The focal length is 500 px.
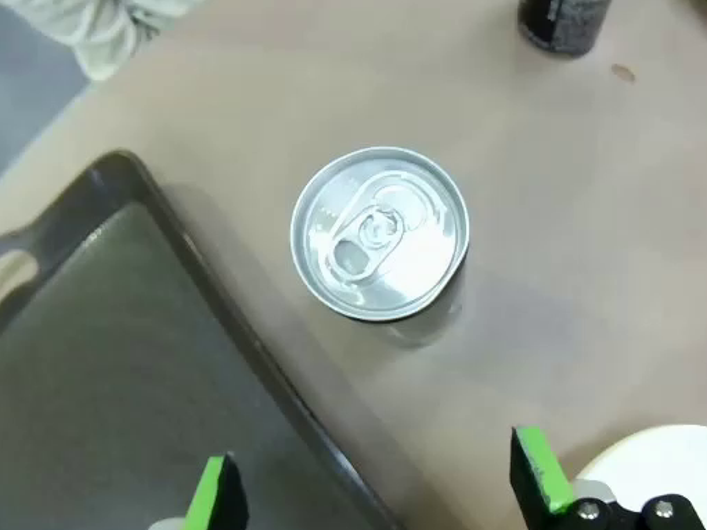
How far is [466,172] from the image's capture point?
0.846 ft

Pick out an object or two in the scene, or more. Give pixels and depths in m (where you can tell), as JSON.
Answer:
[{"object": "table", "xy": [573, 197], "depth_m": 0.254}, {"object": "dark brown rectangular plastic tray", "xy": [76, 378], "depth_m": 0.239}, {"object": "silver-topped dark drink can", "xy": [379, 233]}]

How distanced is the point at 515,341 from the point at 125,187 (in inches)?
8.78

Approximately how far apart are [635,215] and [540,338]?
9.2 centimetres

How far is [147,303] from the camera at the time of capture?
0.246m

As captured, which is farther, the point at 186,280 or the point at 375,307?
the point at 186,280

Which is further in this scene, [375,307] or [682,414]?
[682,414]

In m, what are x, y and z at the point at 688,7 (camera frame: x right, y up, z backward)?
(0.251, 0.191, -0.280)

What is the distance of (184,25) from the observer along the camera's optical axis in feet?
0.935

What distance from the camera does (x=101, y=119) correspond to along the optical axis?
273mm

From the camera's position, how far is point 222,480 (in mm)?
111

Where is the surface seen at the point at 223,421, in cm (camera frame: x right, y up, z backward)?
(-6.4, -7.7, -23.3)

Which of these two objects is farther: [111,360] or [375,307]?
[111,360]

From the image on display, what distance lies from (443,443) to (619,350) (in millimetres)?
105

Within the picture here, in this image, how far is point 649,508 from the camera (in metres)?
0.082

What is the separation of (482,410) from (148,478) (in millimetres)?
172

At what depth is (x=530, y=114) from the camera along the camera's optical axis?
26.4 centimetres

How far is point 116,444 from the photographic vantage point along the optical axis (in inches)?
9.12
